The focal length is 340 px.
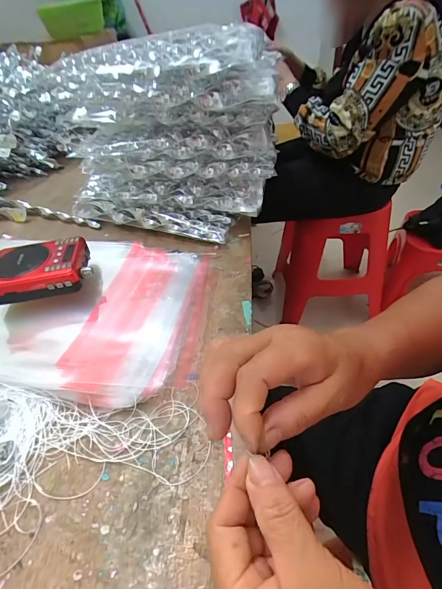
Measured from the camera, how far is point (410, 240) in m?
1.187

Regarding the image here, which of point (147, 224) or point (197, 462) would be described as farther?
point (147, 224)

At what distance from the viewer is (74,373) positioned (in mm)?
368

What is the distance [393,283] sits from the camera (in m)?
1.286

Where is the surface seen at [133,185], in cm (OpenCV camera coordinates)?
(-14.8, -18.6, 58.1)

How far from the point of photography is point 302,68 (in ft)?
3.402

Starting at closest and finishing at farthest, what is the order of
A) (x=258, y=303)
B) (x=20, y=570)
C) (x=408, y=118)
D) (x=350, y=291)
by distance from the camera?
(x=20, y=570)
(x=408, y=118)
(x=350, y=291)
(x=258, y=303)

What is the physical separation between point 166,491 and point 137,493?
0.081ft

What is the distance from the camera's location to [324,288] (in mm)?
1195

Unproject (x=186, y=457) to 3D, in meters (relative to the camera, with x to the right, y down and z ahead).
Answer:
(-0.031, 0.145, 0.303)

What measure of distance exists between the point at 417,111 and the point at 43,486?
1.006 meters

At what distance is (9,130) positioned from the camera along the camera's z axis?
0.764 m

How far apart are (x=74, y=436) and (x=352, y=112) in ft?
2.859

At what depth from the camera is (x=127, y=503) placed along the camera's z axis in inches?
11.02

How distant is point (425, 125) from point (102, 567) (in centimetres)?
103.1

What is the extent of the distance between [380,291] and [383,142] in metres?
0.593

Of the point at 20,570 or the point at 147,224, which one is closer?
the point at 20,570

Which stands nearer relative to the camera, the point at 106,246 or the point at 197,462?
the point at 197,462

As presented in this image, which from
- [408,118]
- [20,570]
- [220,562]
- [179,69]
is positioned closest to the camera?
[220,562]

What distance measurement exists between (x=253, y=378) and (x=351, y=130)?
2.741ft

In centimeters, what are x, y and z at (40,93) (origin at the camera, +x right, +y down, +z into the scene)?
(-41.4, -46.3, 78.1)

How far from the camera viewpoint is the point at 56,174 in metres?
0.810

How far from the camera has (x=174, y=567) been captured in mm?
247
